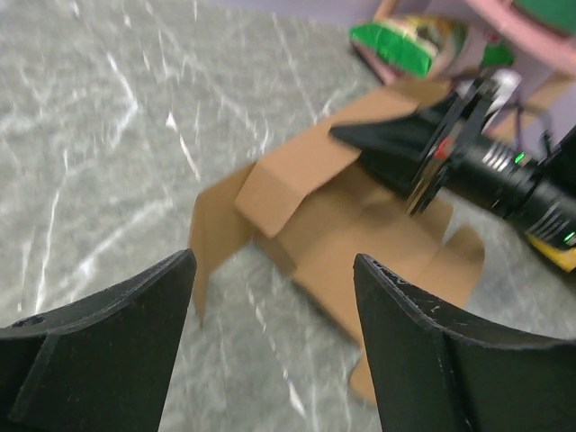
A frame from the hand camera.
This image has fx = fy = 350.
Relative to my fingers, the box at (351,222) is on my right.
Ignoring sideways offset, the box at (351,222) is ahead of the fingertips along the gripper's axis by 15.9 cm.
